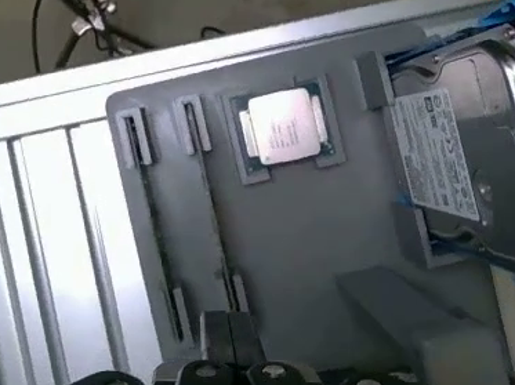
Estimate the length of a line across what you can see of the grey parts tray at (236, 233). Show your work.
Actual size ~ 19.8 cm
Edges: (261, 58), (338, 366)
Size in the image = sqrt((338 - 261)**2 + (366 - 58)**2) = 317 px
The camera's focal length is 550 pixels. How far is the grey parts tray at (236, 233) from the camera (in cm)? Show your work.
Distance from the camera = focal length * actual size / size in the image = 550 * 19.8 / 317 = 34.4 cm
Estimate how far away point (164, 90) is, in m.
0.34
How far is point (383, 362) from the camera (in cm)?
33.4
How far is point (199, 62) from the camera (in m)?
0.35
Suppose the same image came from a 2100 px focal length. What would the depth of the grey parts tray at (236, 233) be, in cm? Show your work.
Distance from the camera = focal length * actual size / size in the image = 2100 * 19.8 / 317 = 131.2 cm
